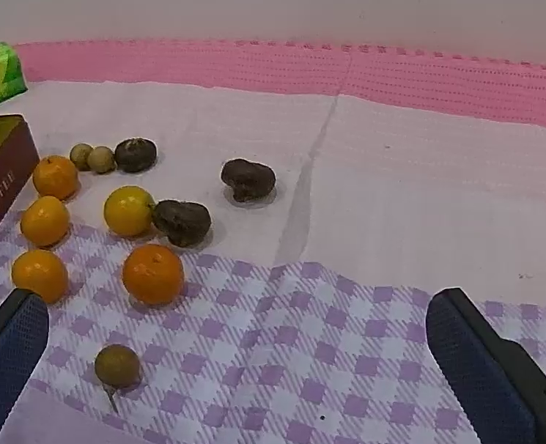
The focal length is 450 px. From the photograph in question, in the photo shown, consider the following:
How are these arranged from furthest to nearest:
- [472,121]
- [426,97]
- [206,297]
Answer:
[426,97]
[472,121]
[206,297]

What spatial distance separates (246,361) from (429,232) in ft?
0.536

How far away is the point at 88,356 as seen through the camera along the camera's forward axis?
0.248 metres

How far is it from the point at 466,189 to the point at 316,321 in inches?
7.31

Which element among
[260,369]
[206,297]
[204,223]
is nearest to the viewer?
[260,369]

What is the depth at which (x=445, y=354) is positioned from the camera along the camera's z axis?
97mm

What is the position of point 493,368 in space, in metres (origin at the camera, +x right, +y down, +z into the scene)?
(0.043, 0.029, 0.077)

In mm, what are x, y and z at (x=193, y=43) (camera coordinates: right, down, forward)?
(-117, -262, 623)

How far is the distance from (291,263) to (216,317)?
61mm

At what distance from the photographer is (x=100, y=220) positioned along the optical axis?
341 millimetres

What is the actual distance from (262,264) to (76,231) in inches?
5.82

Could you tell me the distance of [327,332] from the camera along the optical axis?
0.846 feet

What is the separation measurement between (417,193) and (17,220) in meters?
0.332

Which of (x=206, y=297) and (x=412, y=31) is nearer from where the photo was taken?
(x=206, y=297)

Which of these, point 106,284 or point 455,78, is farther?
point 455,78

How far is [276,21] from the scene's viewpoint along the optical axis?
1.917ft

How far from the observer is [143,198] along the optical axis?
31.5 cm

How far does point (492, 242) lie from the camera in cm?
30.9

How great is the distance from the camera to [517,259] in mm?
295

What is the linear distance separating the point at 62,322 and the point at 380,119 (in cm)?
34.6

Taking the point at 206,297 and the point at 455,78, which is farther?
the point at 455,78

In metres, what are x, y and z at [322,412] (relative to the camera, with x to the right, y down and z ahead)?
(0.027, 0.101, 0.224)

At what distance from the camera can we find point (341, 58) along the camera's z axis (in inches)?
21.86
